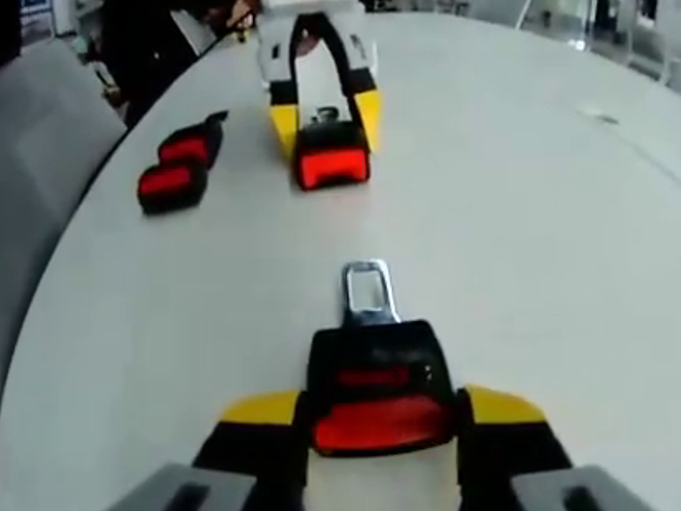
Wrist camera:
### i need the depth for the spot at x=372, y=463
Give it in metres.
approximately 0.111 metres

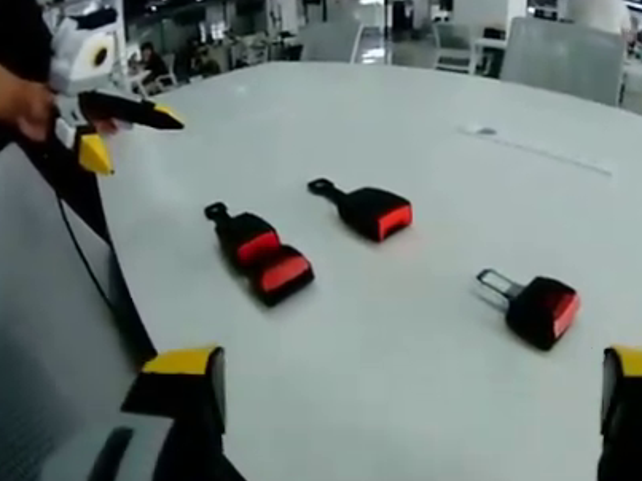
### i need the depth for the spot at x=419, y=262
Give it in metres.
approximately 0.304 metres

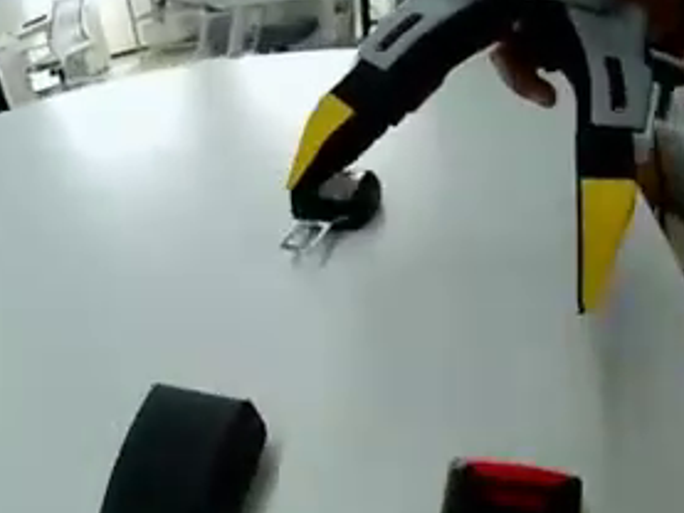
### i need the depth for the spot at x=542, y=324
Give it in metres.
approximately 0.258 metres

